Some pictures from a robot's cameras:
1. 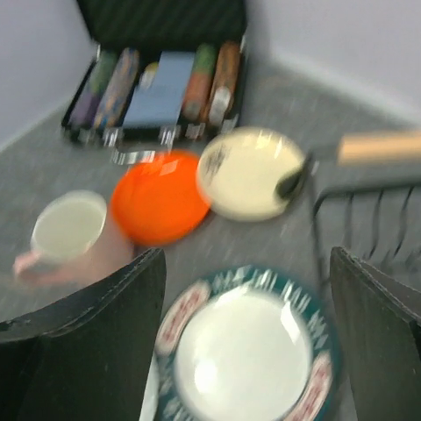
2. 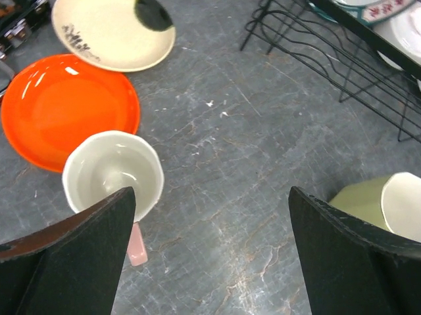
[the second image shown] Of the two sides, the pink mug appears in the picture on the left.
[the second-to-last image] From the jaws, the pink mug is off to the left as seen in the photo.
